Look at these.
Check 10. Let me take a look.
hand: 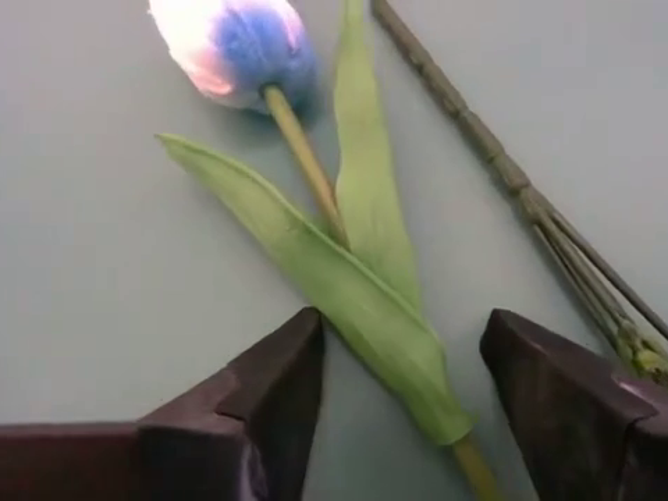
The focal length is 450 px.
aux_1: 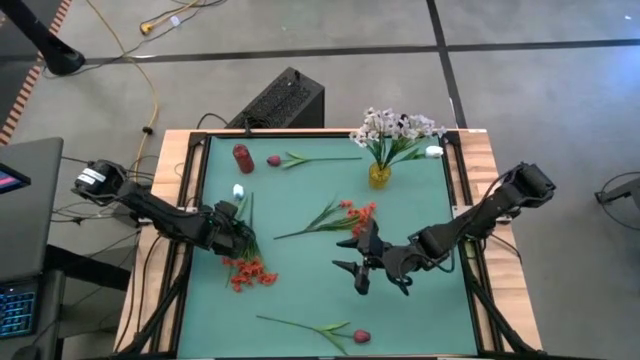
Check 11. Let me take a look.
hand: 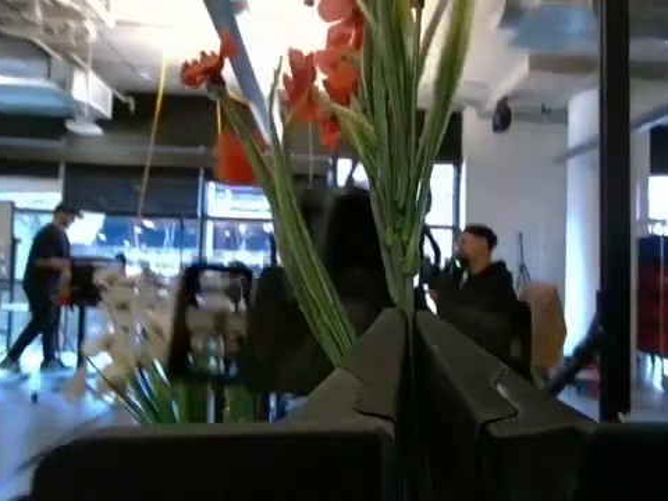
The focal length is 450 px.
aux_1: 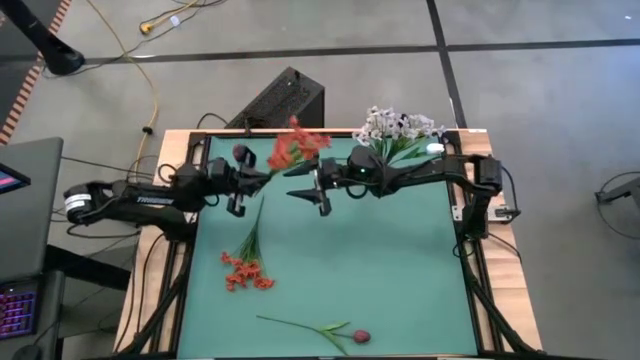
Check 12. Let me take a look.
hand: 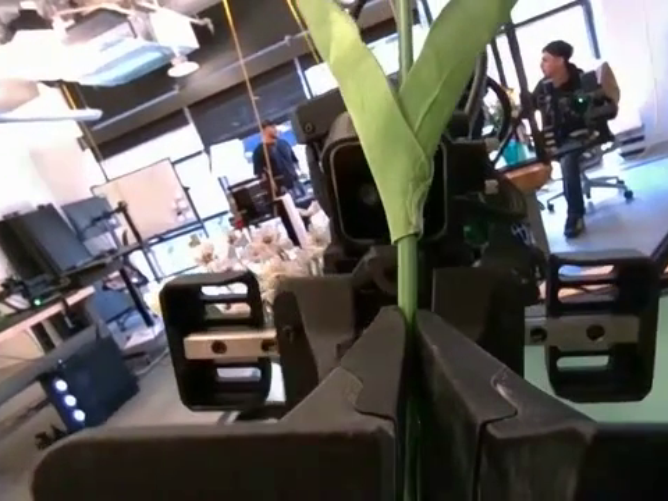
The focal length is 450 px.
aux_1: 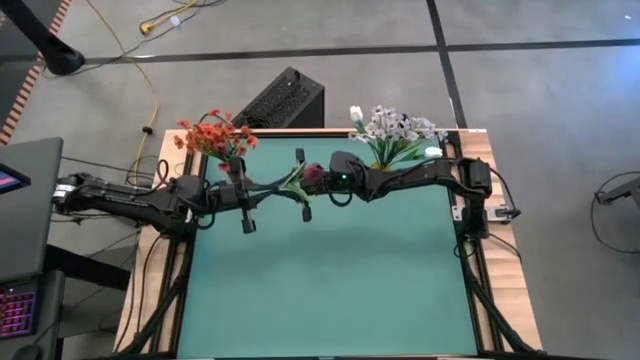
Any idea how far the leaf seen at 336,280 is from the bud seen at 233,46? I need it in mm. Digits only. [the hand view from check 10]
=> 59
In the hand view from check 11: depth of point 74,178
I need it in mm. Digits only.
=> 4635
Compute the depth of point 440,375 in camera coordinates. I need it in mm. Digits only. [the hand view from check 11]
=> 76
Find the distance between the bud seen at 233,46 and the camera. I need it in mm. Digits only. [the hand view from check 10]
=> 105
